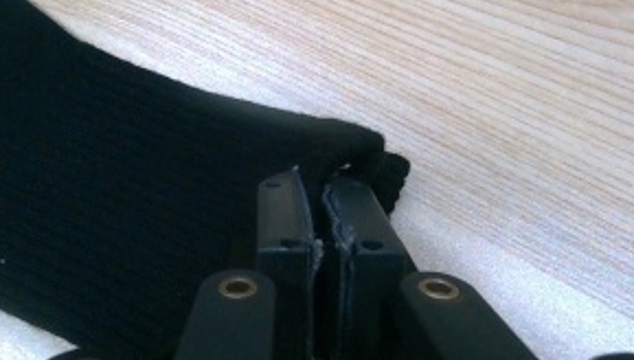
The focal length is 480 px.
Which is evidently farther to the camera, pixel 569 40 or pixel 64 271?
pixel 569 40

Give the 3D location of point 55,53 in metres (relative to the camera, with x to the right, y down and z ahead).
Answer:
(-0.078, -0.038, 0.135)

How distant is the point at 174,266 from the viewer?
9.2 cm

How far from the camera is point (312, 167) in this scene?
98 mm

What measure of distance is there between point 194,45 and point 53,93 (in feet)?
0.153

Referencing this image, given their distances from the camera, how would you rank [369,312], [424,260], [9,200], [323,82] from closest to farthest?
[369,312] → [9,200] → [424,260] → [323,82]

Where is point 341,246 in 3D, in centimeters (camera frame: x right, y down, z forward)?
(0.4, 1.1, 7.6)

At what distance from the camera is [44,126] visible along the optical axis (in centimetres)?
11.6

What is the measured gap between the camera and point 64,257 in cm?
9.3

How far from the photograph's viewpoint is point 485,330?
0.208 ft

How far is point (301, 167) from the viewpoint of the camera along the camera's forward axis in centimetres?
9.8

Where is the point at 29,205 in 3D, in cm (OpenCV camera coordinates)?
(-6.4, 0.6, 10.0)

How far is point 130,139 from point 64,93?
0.032 metres

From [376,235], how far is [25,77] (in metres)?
0.113

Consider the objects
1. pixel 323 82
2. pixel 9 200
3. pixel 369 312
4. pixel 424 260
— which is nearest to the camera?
pixel 369 312

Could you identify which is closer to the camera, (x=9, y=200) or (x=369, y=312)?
(x=369, y=312)

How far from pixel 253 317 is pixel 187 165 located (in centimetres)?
5.1

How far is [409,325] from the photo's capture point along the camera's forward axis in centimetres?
6.7

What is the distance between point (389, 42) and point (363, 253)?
0.321 ft

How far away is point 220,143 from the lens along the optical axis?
107 millimetres

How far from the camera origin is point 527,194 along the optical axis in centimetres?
13.2

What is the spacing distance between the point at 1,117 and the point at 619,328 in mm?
163

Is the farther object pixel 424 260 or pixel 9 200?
pixel 424 260
